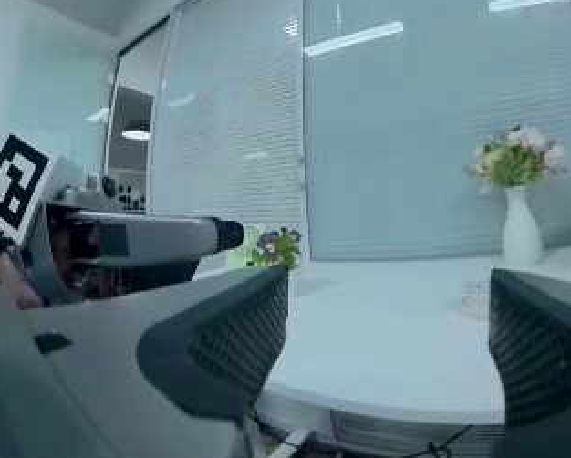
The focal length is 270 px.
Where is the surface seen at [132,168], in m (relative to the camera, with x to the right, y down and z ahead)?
(-1.137, -0.373, 2.027)

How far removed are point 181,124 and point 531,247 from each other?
163.4 cm

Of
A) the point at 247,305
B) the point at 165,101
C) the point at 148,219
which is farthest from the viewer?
the point at 165,101

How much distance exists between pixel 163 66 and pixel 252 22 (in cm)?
76.9

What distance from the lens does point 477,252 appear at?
0.696 meters

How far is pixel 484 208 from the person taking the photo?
664 mm

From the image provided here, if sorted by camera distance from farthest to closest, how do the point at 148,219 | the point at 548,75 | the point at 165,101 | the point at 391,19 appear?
the point at 165,101, the point at 391,19, the point at 548,75, the point at 148,219

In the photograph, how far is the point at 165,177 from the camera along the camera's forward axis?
1.582 metres

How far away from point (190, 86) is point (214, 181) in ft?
1.936

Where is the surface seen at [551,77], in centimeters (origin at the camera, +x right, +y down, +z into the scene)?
(75.4, -40.0, 45.8)

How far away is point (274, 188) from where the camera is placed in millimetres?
1103

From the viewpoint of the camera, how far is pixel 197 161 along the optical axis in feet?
4.584

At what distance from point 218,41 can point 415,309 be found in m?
1.532

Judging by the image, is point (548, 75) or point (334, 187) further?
point (334, 187)

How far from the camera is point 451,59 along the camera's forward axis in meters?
0.638

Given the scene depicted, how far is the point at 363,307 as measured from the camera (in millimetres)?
543

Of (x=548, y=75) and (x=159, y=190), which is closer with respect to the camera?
(x=548, y=75)

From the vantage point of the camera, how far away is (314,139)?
97.8 cm

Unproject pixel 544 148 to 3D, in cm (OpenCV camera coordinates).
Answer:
(55.8, -14.2, 40.9)

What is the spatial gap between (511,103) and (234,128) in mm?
1120

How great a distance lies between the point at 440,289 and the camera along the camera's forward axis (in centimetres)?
54.4

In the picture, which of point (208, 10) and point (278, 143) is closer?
point (278, 143)

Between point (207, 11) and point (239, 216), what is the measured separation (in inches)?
48.91
